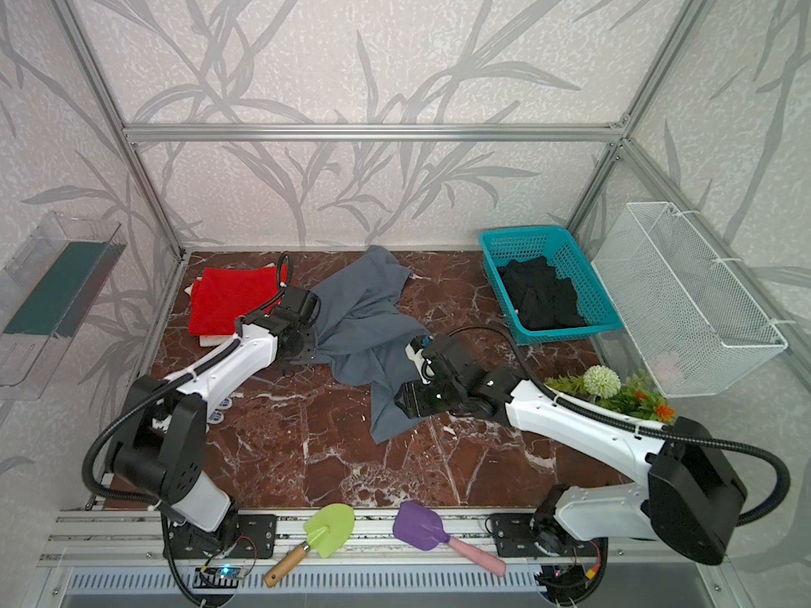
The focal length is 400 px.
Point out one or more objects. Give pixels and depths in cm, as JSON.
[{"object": "teal plastic basket", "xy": [547, 288], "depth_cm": 110.8}, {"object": "purple scoop pink handle", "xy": [418, 525], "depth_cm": 75.0}, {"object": "black t-shirt in basket", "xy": [526, 287], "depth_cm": 107.4}, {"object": "green garden trowel wooden handle", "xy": [328, 529], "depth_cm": 74.9}]
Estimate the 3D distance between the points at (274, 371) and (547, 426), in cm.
63.1
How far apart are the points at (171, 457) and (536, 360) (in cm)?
85.8
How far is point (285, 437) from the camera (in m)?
0.88
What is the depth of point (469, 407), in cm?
61.9
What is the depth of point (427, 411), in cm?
73.8
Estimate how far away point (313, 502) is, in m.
0.79
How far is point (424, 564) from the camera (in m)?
0.73
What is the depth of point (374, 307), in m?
1.09
